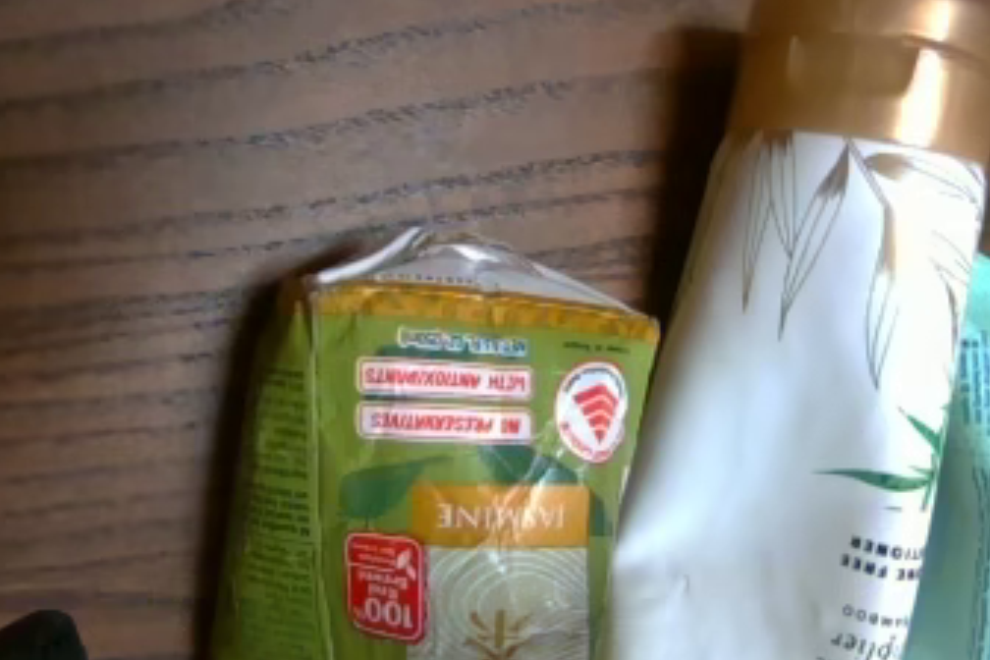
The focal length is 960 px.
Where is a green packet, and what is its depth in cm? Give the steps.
Location: (458, 369)
Endpoints: (232, 530), (604, 591)
Size in the image = √((604 − 232)² + (591 − 530)²) = 377 px
Real size ≈ 5.7 cm
Distance from the camera = focal length × real size ÷ size in the image = 960 × 5.7 ÷ 377 = 14.5 cm
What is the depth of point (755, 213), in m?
0.166
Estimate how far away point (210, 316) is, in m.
0.161
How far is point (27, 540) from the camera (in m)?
0.150
